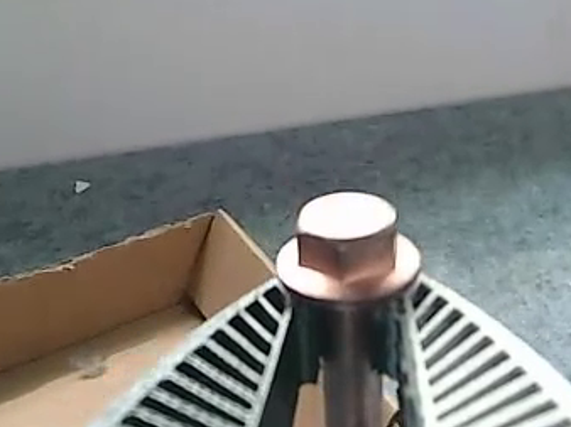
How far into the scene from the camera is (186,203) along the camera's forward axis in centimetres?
48.4

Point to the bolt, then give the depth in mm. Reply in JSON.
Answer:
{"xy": [345, 242], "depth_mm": 115}

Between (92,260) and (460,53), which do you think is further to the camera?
(460,53)

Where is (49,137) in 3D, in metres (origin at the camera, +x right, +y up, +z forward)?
(-0.148, 0.049, 0.503)

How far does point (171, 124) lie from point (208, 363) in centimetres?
43.0

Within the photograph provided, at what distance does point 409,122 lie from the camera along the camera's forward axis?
57.1 cm

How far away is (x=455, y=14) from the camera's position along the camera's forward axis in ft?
1.791

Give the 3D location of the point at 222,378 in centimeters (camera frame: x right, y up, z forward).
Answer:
(-0.8, -2.2, 10.4)

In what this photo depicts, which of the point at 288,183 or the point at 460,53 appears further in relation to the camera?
the point at 460,53

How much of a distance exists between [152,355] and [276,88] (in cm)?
22.5

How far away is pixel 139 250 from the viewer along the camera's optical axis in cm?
38.0

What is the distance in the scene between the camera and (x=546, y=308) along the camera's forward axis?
415 millimetres

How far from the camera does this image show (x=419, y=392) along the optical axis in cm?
9.7

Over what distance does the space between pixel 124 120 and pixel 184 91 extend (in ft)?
0.142

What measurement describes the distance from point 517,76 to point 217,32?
256mm

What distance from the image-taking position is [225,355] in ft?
0.356

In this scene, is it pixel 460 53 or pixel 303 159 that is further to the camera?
pixel 460 53

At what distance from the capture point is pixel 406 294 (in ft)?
0.387
